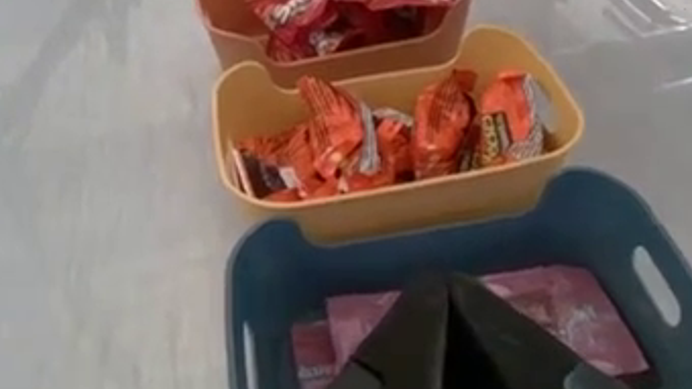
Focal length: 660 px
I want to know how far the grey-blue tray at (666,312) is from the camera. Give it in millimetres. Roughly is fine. Approx. 238mm
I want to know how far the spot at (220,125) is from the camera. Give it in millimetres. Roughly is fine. Approx. 294mm
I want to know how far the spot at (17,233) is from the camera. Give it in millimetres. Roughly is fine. Approx. 336mm
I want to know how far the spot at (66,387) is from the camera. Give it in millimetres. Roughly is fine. Approx. 273mm
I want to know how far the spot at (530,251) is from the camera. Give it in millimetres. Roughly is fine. Approx. 278mm
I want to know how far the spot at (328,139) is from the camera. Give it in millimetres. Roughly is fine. Approx. 299mm
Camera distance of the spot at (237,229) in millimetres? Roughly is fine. Approx. 328mm
